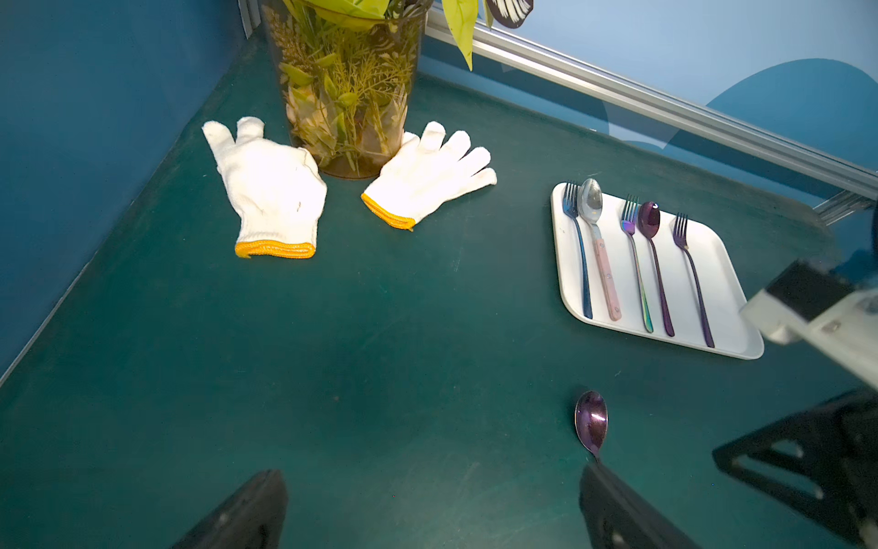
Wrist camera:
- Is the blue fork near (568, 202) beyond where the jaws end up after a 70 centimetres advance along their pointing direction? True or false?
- false
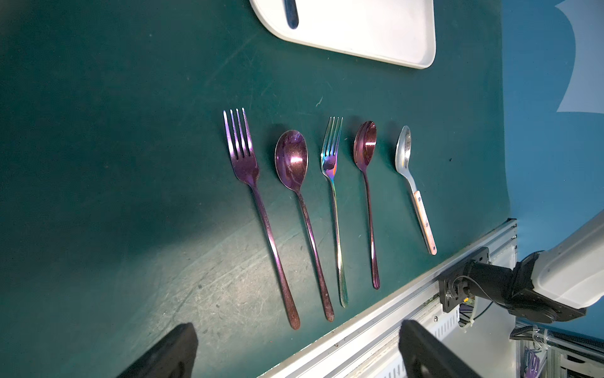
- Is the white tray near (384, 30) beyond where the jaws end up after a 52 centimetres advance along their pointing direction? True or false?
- false
